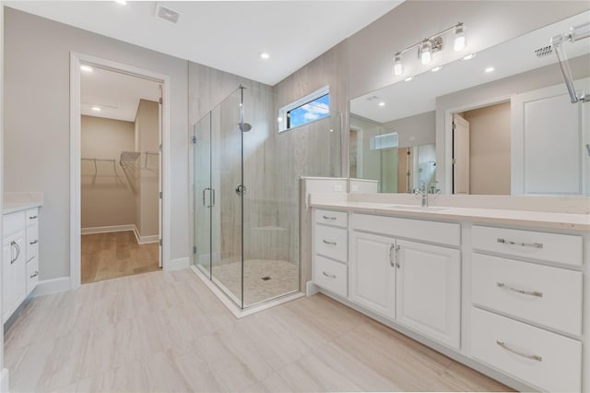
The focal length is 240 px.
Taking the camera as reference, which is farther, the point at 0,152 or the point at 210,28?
the point at 210,28

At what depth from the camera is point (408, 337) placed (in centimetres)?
158

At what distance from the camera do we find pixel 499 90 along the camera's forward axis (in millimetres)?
1589

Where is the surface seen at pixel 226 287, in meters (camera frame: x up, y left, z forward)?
(-0.89, 0.68, 2.34)

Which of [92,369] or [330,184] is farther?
[330,184]

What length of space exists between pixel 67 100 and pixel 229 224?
202 centimetres

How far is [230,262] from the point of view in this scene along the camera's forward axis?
2.56 m

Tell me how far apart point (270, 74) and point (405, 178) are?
2.39 meters

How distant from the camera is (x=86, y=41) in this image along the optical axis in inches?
96.9

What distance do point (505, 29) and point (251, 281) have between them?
2.85 meters

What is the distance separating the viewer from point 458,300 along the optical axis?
129 cm

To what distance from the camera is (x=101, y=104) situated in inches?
177

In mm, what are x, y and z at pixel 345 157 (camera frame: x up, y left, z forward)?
(425, -545, 2580)

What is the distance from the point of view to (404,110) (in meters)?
2.12

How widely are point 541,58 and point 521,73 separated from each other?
10 cm

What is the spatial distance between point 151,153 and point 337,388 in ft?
16.1

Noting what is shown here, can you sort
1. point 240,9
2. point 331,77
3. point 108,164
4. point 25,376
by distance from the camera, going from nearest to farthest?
1. point 25,376
2. point 240,9
3. point 331,77
4. point 108,164

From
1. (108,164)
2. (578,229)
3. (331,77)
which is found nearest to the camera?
(578,229)

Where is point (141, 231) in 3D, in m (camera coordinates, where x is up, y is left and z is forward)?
(-0.64, 2.83, 4.39)

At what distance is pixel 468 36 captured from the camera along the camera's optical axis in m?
1.70

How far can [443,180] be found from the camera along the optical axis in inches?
73.0

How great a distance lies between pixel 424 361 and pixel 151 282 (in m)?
2.55

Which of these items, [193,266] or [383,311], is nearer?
[383,311]
